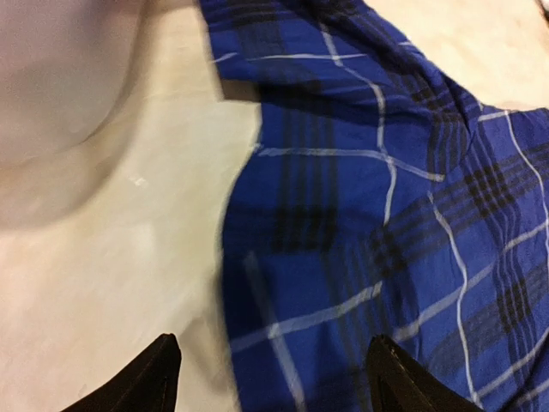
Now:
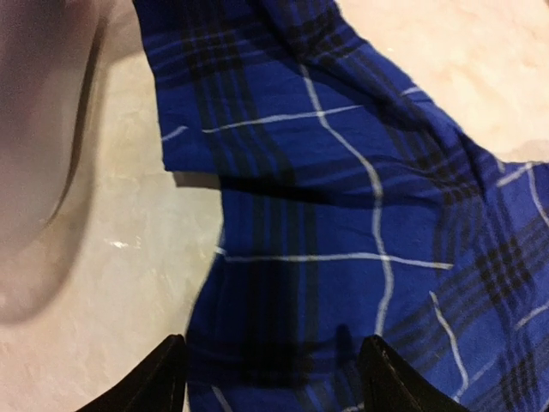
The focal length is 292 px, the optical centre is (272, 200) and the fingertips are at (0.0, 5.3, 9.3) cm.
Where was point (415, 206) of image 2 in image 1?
[411, 124]
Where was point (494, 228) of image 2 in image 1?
[478, 153]
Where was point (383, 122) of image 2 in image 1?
[384, 68]
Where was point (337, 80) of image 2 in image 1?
[348, 35]
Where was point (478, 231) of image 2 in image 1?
[464, 152]
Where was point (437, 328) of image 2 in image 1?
[436, 223]
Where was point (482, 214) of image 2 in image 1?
[466, 139]
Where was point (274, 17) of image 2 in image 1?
out of view
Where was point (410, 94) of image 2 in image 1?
[405, 46]
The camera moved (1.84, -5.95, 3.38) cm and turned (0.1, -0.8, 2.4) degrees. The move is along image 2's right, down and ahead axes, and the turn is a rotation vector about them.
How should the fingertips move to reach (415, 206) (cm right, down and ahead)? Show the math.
Match in image 1: (411, 124)
Lens distortion: too large to triangulate
Depth ≈ 14.9 cm
Right of the camera ≈ 8.0 cm
Down from the camera ≈ 0.3 cm
From the fingertips = (right, down, depth) - fingertips = (8.0, 0.3, 14.9) - (0.0, 5.3, 9.3) = (8.0, -5.0, 5.6) cm
Would the fingertips close on that exact spot? no
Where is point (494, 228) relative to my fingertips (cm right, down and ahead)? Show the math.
Match in image 1: (478, 153)
Lens distortion: too large to triangulate
Depth ≈ 14.5 cm
Right of the camera ≈ 13.8 cm
Down from the camera ≈ 1.7 cm
From the fingertips = (right, down, depth) - fingertips = (13.8, 1.7, 14.5) - (0.0, 5.3, 9.3) = (13.8, -3.6, 5.2) cm
Would the fingertips close on that exact spot? no
